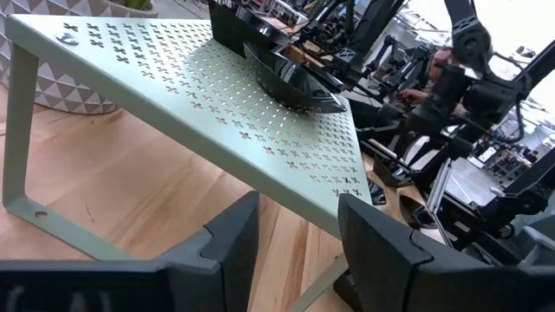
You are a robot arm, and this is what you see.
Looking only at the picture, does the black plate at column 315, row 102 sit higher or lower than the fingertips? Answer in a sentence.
In the picture, the black plate at column 315, row 102 appears higher than the fingertips.

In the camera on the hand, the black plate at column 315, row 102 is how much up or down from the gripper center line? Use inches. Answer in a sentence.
Shift 0.8 inches up to line up.

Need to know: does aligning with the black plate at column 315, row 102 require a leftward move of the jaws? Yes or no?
no

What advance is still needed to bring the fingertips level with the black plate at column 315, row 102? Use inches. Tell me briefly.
About 5.1 inches.

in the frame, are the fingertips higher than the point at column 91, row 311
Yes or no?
Yes.

